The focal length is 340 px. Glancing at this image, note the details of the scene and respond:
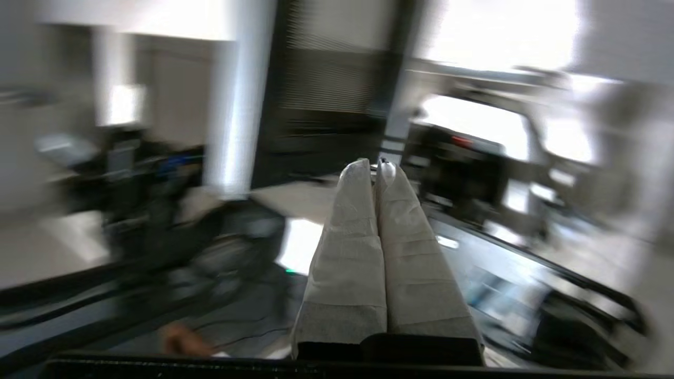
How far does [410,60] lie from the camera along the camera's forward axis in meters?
0.43

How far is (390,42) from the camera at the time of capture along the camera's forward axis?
0.44 meters
